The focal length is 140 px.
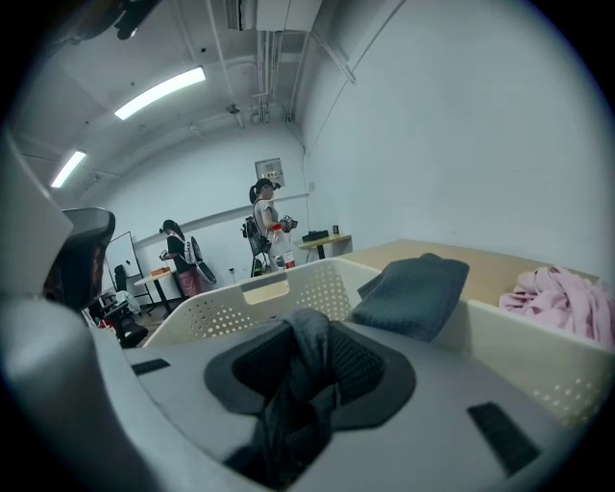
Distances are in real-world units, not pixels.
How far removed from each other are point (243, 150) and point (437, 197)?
2.918 metres

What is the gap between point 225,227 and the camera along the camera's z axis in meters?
2.509

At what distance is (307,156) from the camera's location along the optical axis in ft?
7.718

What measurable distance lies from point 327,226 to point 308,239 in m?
0.585

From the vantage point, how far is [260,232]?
1.492 m

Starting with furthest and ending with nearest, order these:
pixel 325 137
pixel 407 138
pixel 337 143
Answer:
pixel 325 137 > pixel 337 143 > pixel 407 138

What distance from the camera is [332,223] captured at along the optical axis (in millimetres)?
2082

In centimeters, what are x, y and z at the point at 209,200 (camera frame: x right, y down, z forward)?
(-181.3, -89.4, 227.8)

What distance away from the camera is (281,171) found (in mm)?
2460

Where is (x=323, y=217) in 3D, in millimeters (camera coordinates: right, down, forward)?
(233, -526, 2371)

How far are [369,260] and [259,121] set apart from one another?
310.1 cm

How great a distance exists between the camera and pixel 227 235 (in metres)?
2.555

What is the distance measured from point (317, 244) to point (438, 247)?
1183 millimetres

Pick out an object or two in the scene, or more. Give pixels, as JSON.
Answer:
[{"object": "pink cloth", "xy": [562, 293]}]

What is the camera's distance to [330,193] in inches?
74.29

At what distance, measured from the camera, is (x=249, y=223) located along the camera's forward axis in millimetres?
1511

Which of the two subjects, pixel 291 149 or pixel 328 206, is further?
pixel 291 149

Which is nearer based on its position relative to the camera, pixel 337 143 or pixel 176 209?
pixel 337 143
